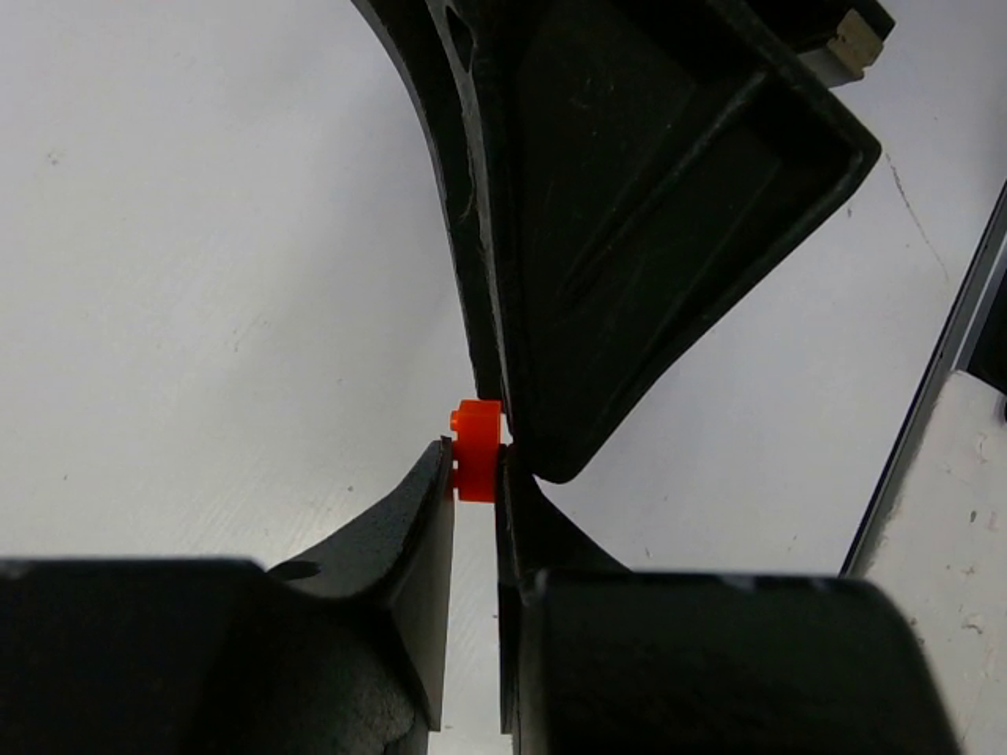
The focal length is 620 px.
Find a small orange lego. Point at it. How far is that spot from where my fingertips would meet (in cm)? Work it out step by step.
Where the fingertips would meet: at (476, 454), depth ≈ 14.9 cm
Small orange lego: at (475, 449), depth ≈ 14.3 cm
Forward = object depth - fingertip depth = 14.3 - 14.9 = -0.6 cm
Right of the fingertips ≈ 0.0 cm
Down from the fingertips ≈ -0.2 cm
Total distance = √(forward² + right² + down²) = √((-0.6)² + 0.0² + (-0.2)²) = 0.6 cm
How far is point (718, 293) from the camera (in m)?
0.11
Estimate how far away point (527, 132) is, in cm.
9.8
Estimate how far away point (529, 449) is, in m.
0.12
